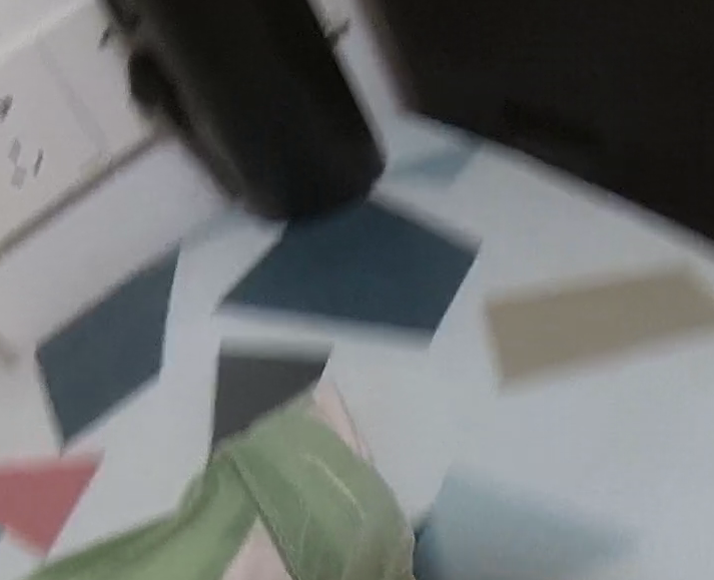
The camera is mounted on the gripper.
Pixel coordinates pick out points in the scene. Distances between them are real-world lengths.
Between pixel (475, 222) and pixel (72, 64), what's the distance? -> ~9.4 inches
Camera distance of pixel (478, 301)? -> ~11.5 inches
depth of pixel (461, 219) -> ~13.4 inches
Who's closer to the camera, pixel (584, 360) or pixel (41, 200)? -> Pixel (584, 360)
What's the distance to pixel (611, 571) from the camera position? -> ~7.2 inches
